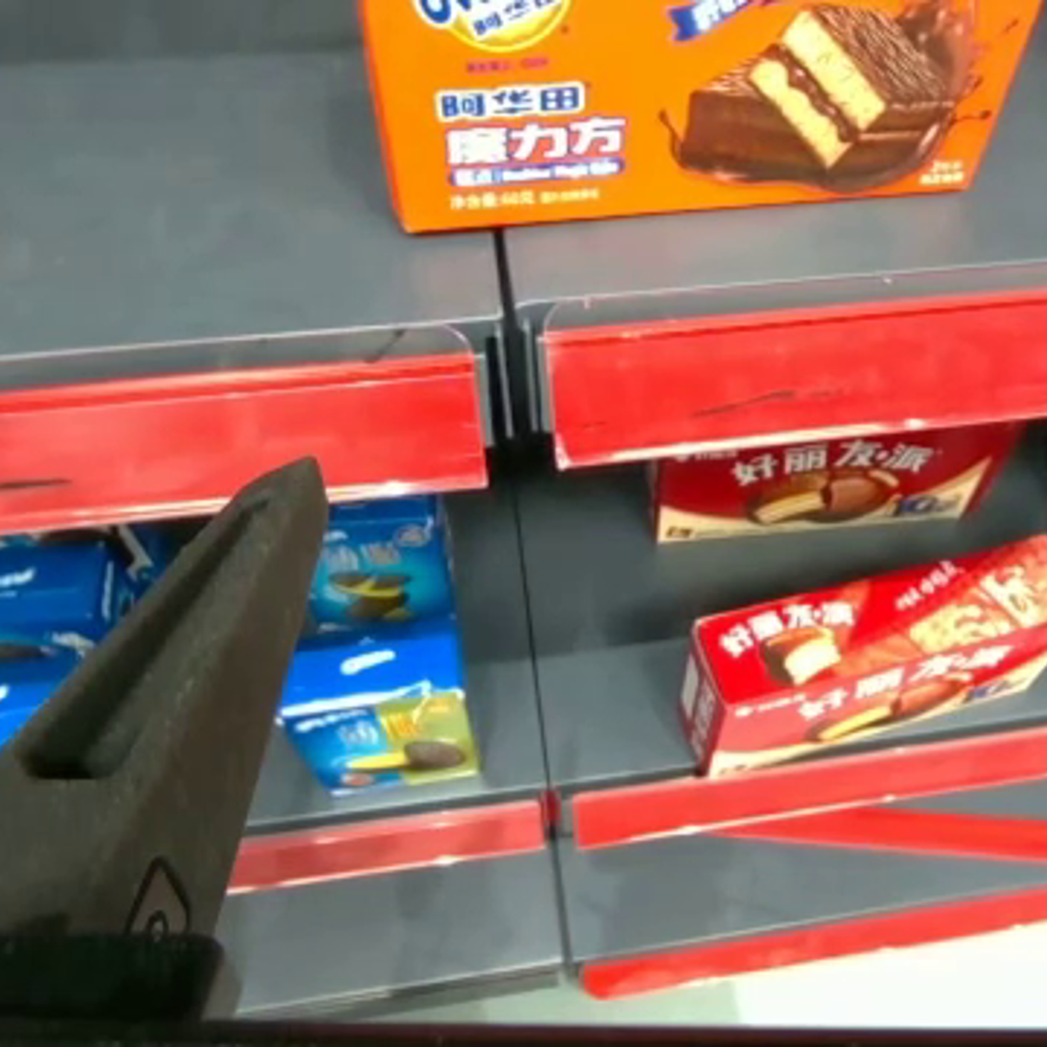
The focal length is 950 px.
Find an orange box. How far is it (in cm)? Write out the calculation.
Pixel: (690, 106)
Edges: (379, 116), (996, 116)
Size in the image = 996 - 379 = 617 px
Real size ≈ 18.5 cm
Distance from the camera = focal length · real size / size in the image = 950 · 18.5 / 617 = 28.5 cm
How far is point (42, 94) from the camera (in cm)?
32.3
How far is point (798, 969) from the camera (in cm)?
102.6
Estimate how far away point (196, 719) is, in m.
0.085
